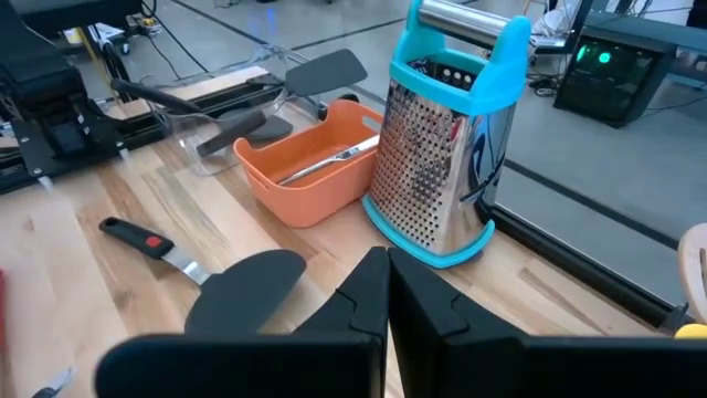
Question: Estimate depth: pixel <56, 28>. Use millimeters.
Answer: 778 mm

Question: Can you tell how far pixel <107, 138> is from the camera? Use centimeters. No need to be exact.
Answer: 56 cm

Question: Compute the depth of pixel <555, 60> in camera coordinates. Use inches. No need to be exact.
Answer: 123 in

